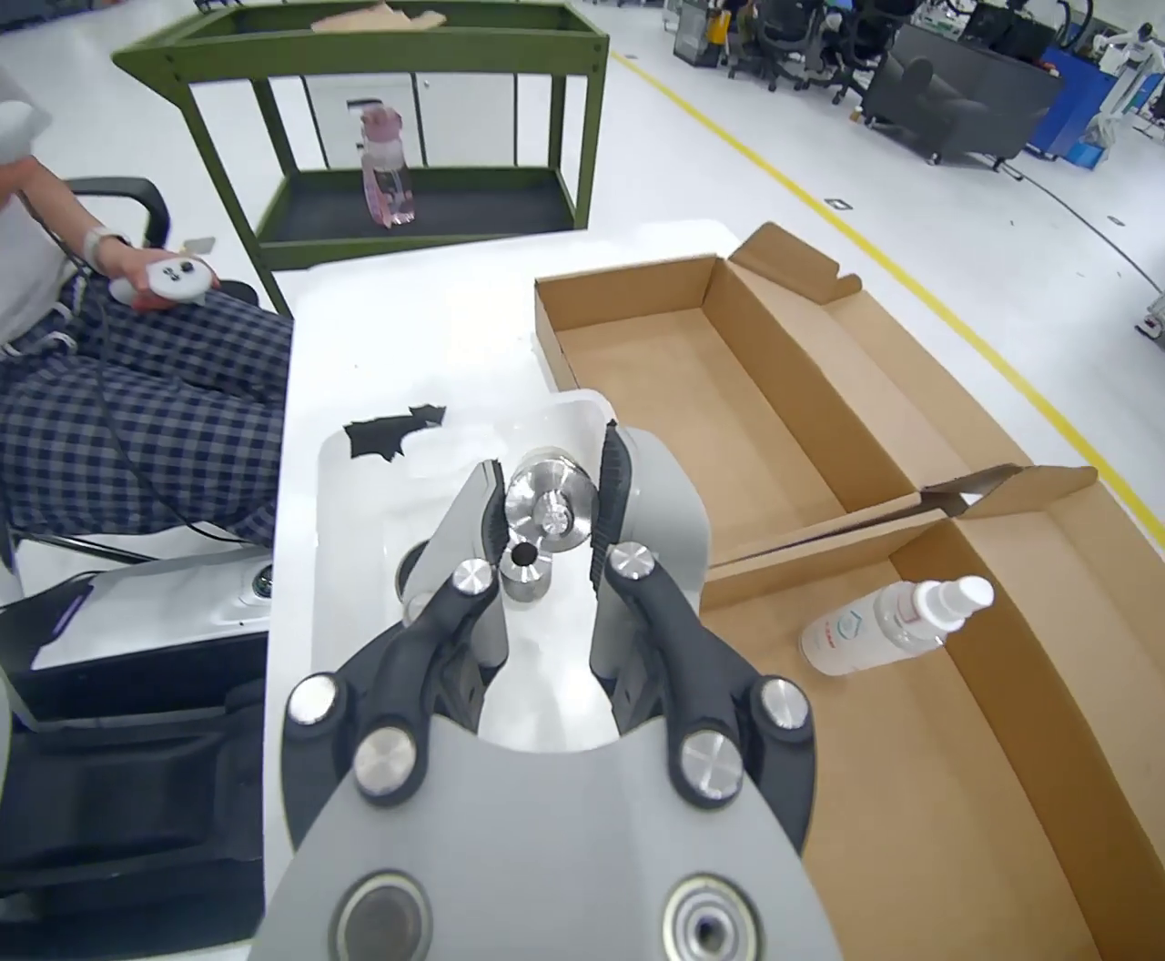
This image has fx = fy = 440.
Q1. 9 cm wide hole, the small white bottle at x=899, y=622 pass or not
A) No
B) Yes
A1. B

